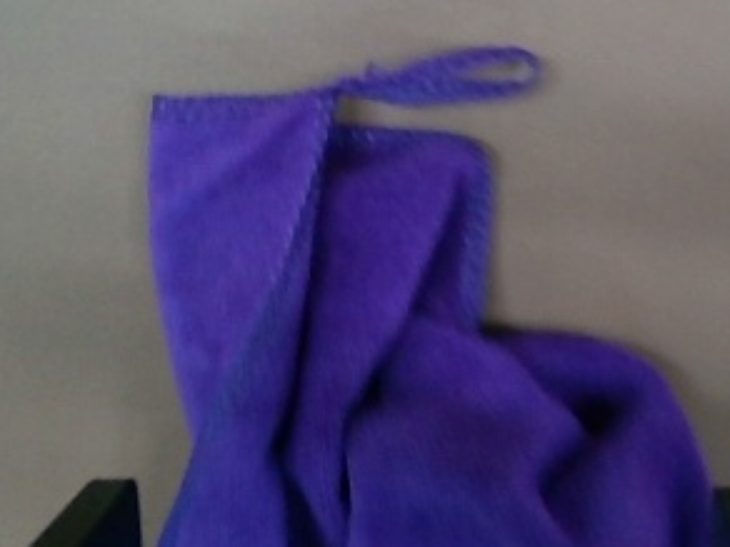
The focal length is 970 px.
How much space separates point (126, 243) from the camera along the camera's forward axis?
26.0cm

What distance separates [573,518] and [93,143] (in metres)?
0.150

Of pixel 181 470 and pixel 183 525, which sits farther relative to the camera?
pixel 181 470

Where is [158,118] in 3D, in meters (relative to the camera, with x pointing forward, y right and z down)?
(0.238, -0.049, -0.038)

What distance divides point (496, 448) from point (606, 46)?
0.098 metres

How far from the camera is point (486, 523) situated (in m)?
0.229

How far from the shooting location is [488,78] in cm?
23.0

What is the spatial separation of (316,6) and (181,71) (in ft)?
0.124

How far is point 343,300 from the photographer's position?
0.761ft

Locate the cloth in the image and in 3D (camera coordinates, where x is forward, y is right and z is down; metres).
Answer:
(421,400), at (0.232, 0.014, 0.029)

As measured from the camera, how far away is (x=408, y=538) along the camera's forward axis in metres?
0.235

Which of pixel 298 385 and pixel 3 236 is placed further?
pixel 3 236

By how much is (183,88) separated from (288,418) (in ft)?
0.278

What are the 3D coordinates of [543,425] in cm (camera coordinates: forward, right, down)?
(23.1, 4.2, 3.6)

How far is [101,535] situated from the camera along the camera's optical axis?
14.7 centimetres

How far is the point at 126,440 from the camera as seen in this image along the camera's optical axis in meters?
0.278

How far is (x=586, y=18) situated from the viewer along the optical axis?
0.729 feet

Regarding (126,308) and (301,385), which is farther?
(126,308)
